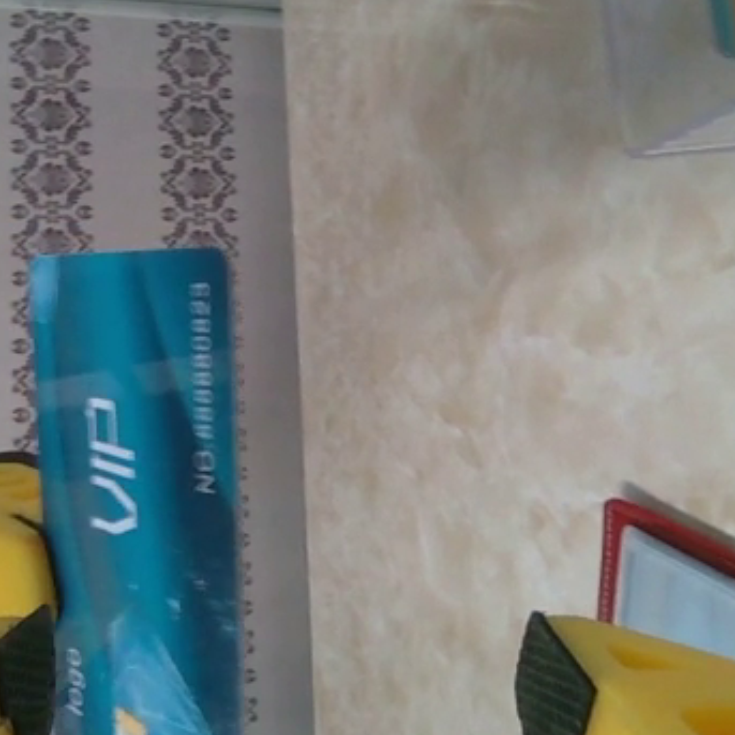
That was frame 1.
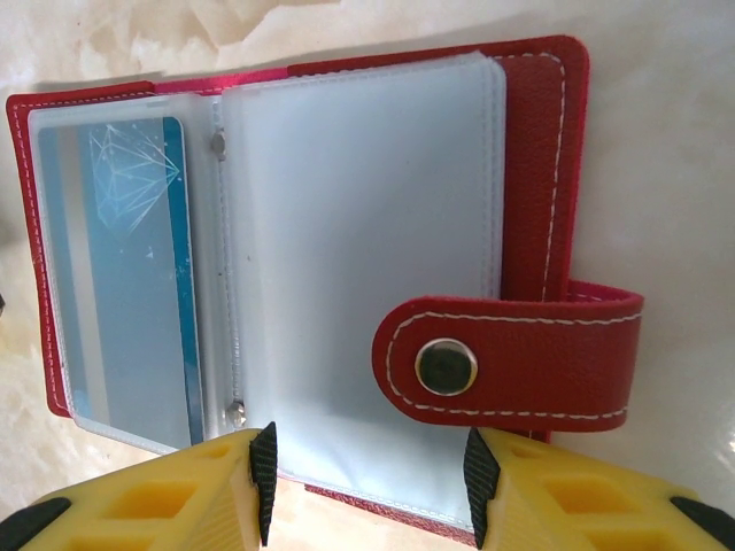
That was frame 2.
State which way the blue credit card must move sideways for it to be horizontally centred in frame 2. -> Right
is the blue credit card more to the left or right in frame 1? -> Left
